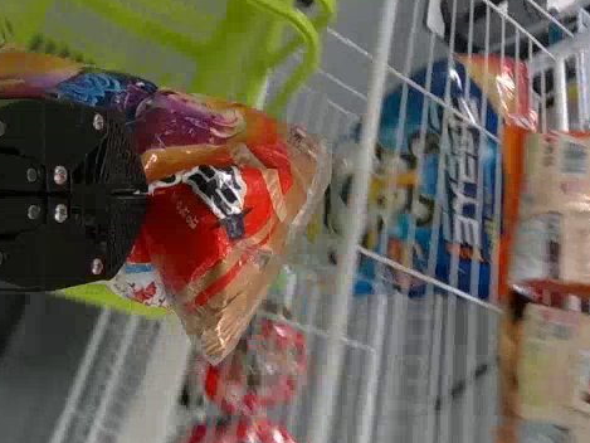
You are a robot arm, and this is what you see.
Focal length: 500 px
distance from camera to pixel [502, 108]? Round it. 0.51 metres
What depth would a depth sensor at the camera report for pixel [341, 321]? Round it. 0.32 metres
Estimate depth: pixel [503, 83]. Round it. 0.52 metres
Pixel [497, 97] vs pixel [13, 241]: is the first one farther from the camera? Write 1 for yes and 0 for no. 1
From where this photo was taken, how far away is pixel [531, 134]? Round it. 0.42 metres
